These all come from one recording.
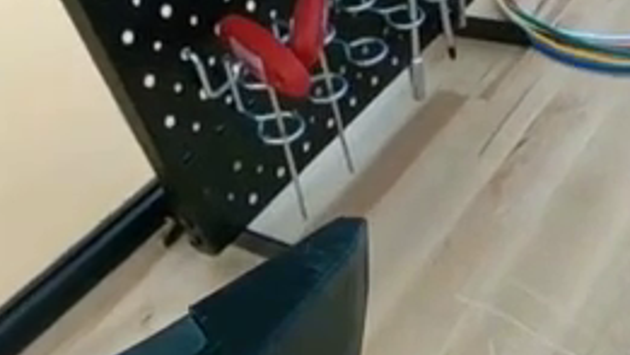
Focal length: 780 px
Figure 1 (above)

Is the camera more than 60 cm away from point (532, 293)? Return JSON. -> {"answer": false}
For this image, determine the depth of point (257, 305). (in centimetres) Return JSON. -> {"answer_cm": 8.1}
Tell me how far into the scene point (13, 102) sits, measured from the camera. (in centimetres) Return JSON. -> {"answer_cm": 77.7}
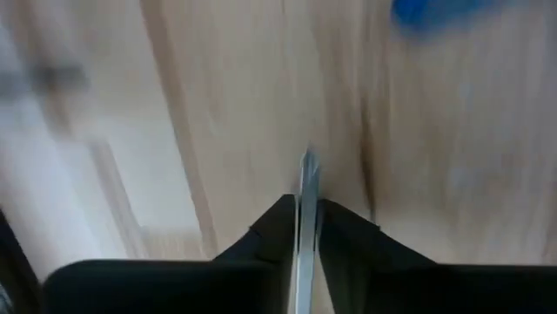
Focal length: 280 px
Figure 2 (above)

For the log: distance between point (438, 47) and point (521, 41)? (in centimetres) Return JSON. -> {"answer_cm": 1.9}
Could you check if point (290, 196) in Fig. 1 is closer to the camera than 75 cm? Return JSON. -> {"answer": true}
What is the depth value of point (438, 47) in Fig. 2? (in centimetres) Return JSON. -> {"answer_cm": 7.6}
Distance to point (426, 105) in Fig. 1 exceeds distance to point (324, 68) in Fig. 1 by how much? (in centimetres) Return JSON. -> {"answer_cm": 9.5}
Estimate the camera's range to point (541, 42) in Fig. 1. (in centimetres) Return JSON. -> {"answer_cm": 58.8}
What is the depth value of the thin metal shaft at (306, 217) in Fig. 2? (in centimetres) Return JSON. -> {"answer_cm": 10.9}
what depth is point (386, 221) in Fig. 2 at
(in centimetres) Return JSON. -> {"answer_cm": 9.9}
